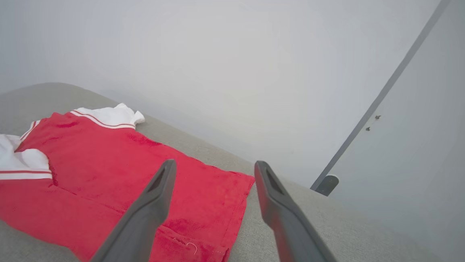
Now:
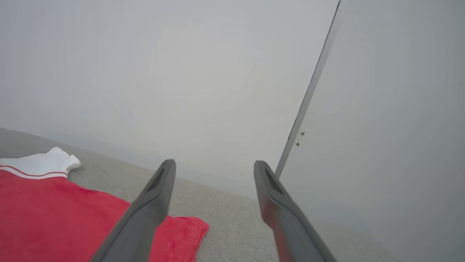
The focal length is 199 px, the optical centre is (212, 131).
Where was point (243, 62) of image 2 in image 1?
[321, 22]
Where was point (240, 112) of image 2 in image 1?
[304, 85]
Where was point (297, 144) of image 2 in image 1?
[367, 129]
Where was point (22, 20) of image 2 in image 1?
out of view
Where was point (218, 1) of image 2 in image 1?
out of view
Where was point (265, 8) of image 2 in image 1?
out of view
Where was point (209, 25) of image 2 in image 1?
out of view
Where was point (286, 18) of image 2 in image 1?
out of view
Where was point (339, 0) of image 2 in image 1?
out of view
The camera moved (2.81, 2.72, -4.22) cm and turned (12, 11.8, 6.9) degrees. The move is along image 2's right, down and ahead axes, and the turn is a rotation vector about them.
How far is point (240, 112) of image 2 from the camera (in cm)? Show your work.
Match in image 1: (304, 85)
Lens distortion: small
Corrected for the turn = (304, 85) rotated by (-12, -11.8, -6.9) degrees = (253, 122)
Shift in x = 253 - 240 = 13 px
Pixels from centre = 253 - 212 = 41 px
Depth = (focal length · move right - pixels from centre · move ahead) / shift = (199 · 2.81 - 41 · (-4.22)) / 13 = (559.19 - (-173.02)) / 13 = 732.21 / 13 = 56.3 cm
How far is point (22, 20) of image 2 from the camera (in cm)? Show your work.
Match in image 1: out of view, so can't triangulate
Depth by eye ≈ 60.3 cm
